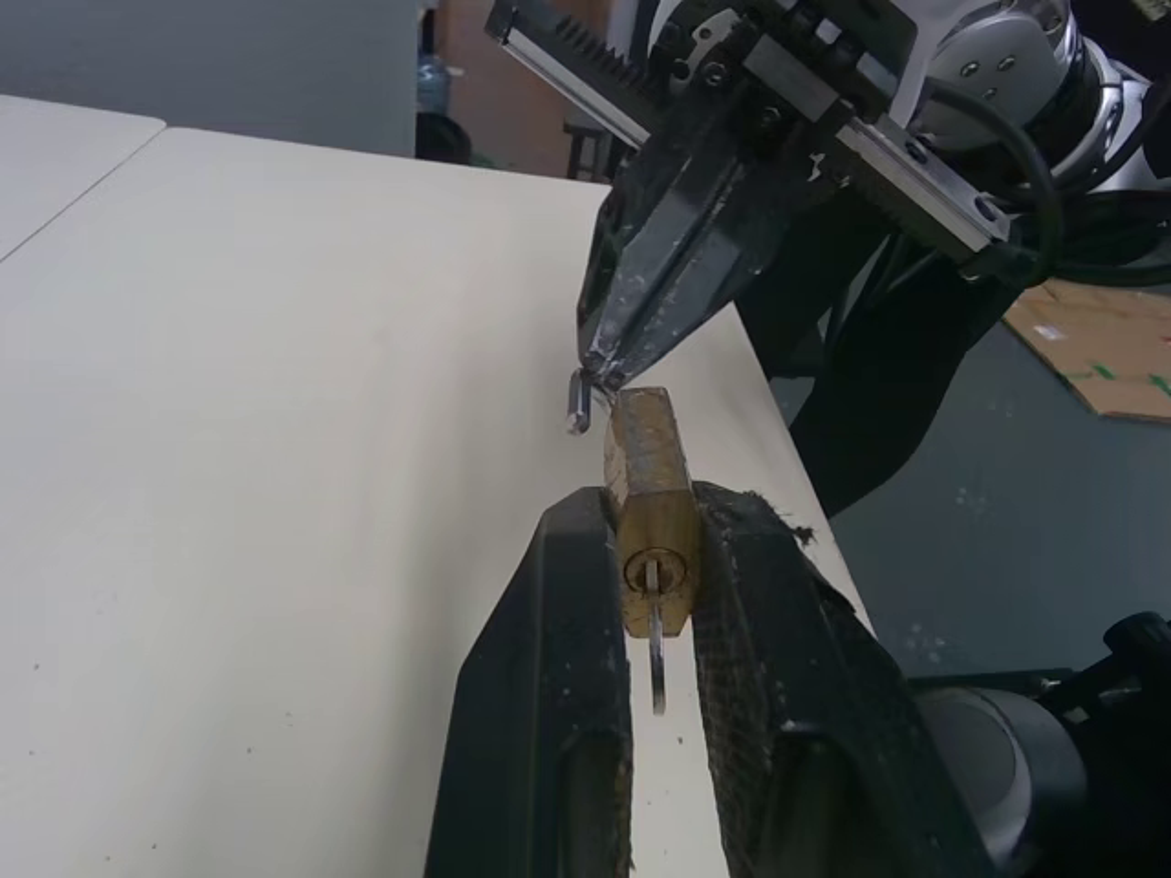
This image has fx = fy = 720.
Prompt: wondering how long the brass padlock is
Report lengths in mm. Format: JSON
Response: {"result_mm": 36}

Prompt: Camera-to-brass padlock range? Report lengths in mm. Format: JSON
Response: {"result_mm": 88}

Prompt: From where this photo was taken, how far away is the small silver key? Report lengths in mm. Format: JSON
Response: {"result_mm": 91}

